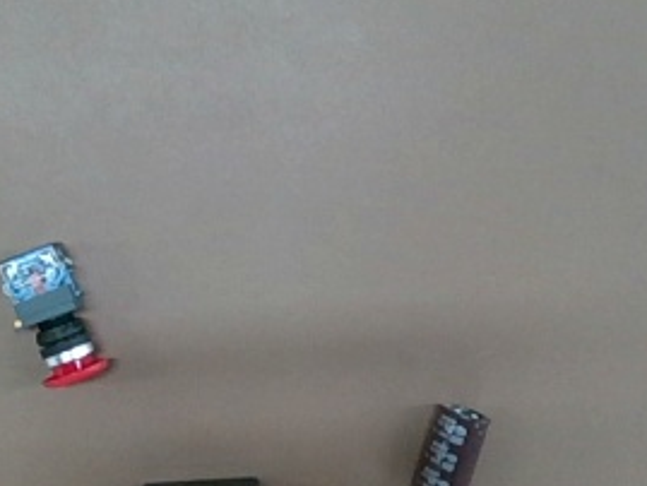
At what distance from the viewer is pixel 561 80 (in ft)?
1.808

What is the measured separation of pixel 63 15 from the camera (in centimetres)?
51.9

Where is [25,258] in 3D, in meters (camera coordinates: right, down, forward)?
(-0.165, 0.009, 0.504)

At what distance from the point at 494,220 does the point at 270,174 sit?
0.133 m

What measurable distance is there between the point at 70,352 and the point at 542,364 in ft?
0.911

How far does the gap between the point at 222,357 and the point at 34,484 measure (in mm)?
138

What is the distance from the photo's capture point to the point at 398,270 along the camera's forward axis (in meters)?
0.552

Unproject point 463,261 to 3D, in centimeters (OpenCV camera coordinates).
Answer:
(8.1, 1.1, 55.5)

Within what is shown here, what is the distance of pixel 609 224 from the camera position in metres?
0.562

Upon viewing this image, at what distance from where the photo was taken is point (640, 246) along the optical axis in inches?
22.25

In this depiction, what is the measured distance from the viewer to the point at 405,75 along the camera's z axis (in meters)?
0.541

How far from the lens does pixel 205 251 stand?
0.539 metres

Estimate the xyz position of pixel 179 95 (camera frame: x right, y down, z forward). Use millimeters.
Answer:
(-82, -84, 529)

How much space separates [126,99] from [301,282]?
14.5 cm

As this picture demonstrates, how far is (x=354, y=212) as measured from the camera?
1.791ft

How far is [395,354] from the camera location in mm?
556

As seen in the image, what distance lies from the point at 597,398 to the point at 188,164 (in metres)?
0.282

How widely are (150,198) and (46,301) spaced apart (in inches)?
3.29
